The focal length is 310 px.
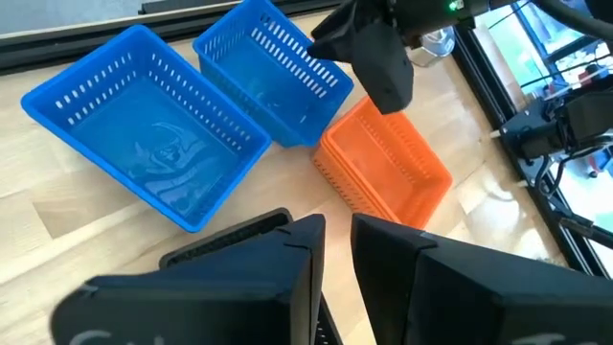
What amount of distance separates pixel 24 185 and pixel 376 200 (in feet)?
1.061

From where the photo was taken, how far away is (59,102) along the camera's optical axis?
24.2 cm

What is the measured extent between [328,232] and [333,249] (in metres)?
0.022

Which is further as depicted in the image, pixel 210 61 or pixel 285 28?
pixel 285 28

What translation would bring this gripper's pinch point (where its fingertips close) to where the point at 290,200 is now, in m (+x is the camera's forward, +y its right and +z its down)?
(0.256, -0.032, 0.011)

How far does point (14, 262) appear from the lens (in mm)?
235

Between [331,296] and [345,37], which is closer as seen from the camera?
[345,37]

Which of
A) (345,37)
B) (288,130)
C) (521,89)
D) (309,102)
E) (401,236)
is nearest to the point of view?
(401,236)

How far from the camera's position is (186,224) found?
0.823 ft

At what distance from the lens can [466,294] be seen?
4.2 centimetres

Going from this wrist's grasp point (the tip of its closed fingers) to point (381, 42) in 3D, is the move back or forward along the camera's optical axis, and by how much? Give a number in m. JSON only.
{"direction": "forward", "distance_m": 0.123}

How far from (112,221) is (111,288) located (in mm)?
283

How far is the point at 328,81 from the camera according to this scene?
0.381 meters

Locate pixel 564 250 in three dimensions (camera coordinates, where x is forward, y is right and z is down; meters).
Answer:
(0.587, 0.489, 0.144)

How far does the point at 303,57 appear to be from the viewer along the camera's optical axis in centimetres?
37.2

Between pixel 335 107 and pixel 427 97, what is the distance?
0.230m

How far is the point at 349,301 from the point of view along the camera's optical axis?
0.366 m

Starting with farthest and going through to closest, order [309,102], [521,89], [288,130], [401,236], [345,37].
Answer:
1. [521,89]
2. [309,102]
3. [288,130]
4. [345,37]
5. [401,236]

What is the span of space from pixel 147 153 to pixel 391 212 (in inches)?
10.28

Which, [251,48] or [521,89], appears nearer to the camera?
[251,48]

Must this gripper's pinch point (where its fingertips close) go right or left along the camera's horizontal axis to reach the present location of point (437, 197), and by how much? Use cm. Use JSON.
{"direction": "right", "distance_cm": 16.0}

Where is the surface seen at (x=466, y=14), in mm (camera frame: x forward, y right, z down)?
(233, 120, -122)

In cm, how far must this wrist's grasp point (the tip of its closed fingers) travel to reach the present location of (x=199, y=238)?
23.1

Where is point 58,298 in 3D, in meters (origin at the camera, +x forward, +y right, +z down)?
(0.242, -0.197, 0.097)

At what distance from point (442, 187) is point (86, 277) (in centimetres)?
40.7

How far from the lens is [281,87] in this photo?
1.285ft

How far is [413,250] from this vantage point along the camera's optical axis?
0.063m
